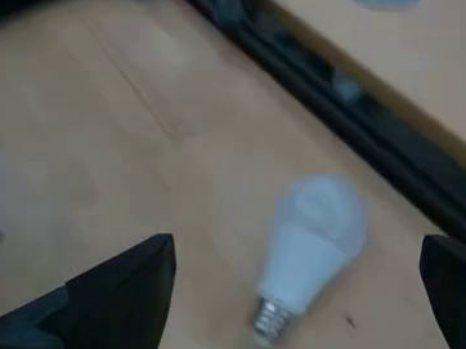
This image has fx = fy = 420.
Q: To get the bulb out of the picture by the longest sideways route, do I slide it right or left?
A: left
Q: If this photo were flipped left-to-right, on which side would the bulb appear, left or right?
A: left
